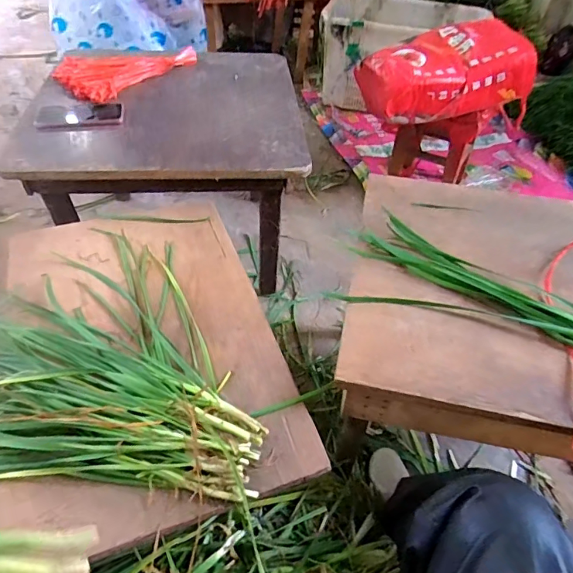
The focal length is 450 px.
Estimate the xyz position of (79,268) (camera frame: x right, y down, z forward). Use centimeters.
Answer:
(-32.3, -2.9, 71.0)

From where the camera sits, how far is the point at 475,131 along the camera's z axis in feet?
4.146

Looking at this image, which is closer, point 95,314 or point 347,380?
point 347,380

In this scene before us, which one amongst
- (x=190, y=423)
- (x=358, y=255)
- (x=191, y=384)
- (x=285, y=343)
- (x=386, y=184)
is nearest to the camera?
(x=190, y=423)

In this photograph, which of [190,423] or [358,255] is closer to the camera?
[190,423]

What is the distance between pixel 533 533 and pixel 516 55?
3.647 feet

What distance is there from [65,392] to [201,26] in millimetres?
1389

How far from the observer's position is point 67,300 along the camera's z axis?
2.171ft

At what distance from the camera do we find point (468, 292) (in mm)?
626

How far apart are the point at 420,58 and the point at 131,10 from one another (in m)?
0.883

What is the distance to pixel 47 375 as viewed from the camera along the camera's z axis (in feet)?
1.790

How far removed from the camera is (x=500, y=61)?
111.3 centimetres

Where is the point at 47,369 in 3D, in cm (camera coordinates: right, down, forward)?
(-29.2, 10.1, 55.4)

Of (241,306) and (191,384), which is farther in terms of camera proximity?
(241,306)

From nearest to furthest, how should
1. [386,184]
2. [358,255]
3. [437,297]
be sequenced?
[437,297] → [358,255] → [386,184]

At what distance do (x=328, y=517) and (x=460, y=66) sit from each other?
1091 millimetres

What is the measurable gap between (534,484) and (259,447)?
0.654m

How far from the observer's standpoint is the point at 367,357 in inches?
21.69

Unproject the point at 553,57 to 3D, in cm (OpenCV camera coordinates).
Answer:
(125.8, -107.9, 214.1)

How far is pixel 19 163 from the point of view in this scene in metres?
0.820

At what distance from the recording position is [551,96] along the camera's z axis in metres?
1.747

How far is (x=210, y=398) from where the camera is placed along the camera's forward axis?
0.520m

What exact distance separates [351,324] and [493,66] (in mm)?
901
